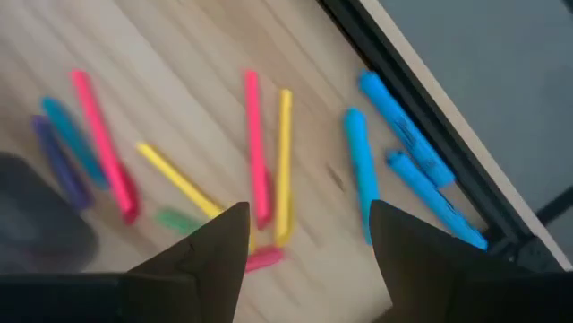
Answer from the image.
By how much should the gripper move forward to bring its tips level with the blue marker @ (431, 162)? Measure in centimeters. 13.7 cm
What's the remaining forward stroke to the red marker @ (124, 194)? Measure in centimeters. 12.9 cm
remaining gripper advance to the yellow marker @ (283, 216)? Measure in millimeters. 127 mm
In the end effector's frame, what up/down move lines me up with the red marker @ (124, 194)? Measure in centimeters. Down by 5.7 cm
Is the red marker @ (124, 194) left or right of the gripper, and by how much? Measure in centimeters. Left by 15.0 cm
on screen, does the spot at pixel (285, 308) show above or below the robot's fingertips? Below
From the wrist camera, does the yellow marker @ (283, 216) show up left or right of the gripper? Left
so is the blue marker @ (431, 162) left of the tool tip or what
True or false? False
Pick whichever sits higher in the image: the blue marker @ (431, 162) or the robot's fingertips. The blue marker @ (431, 162)
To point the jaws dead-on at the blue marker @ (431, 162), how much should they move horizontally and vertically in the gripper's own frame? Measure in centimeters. Right by 11.6 cm; down by 3.1 cm
